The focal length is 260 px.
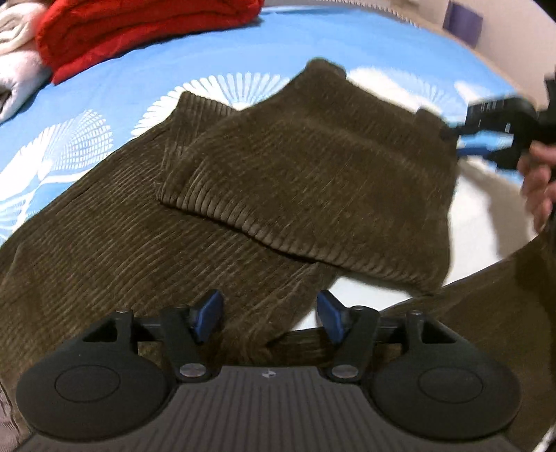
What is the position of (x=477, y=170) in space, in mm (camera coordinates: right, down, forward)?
(262, -83, 244)

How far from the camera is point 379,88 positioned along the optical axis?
0.335 meters

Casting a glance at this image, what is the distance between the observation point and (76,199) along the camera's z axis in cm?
20.8

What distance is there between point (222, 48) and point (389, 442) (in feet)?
1.896

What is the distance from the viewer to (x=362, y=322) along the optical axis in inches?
3.51

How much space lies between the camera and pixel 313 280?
16.3 centimetres

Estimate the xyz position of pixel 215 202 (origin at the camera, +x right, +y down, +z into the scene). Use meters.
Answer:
(-0.038, -0.023, 0.179)

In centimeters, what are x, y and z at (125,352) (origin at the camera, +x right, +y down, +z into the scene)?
(-4.3, 3.4, 6.3)

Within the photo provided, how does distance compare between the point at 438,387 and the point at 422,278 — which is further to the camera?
the point at 422,278

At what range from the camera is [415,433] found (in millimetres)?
36

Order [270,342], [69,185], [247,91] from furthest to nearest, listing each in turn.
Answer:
[247,91], [69,185], [270,342]

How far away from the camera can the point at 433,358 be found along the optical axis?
5.9cm

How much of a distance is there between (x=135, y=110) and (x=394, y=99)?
380mm

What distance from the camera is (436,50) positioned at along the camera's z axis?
0.519 m

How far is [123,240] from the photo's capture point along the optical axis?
18.6 cm

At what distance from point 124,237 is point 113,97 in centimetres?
31.0

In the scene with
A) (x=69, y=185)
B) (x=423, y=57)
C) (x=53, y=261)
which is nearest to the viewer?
(x=53, y=261)

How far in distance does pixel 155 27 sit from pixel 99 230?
1.886 feet

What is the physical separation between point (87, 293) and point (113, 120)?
258 millimetres

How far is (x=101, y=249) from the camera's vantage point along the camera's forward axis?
7.20 inches

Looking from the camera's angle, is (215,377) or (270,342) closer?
(215,377)

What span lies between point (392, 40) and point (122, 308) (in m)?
0.816

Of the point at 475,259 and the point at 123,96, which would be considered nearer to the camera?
the point at 475,259
